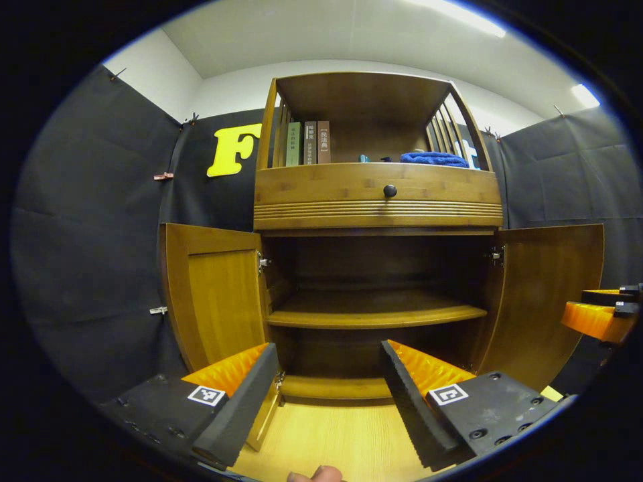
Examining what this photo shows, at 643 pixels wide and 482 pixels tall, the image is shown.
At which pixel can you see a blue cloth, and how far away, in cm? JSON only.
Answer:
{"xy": [434, 158], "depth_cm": 47.2}

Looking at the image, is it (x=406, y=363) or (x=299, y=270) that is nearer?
(x=406, y=363)

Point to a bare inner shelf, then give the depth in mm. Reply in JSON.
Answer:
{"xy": [376, 314], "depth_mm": 472}

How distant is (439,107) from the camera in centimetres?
56.7

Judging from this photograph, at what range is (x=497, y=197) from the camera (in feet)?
1.179

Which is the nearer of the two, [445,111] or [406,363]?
[406,363]

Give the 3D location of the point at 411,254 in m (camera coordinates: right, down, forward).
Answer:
(0.323, 0.055, 0.720)

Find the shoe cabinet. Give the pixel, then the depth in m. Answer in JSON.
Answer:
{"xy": [377, 201], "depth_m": 0.411}

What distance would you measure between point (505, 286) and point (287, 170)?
1.862 feet

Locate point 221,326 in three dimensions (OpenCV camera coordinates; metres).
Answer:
(-0.144, 0.137, 0.259)

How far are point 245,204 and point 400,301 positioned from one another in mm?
737

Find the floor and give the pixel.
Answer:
(329, 442)

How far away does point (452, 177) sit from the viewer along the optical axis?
1.263 feet

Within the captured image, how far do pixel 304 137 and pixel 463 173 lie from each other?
0.527 meters

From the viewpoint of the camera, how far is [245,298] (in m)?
0.360

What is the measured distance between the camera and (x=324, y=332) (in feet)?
2.557

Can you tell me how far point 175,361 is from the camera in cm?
74.8

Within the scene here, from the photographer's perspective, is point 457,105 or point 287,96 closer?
point 457,105

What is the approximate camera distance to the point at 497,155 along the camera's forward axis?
2.904 feet

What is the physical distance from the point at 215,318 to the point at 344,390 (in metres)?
0.493

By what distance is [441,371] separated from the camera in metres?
0.084
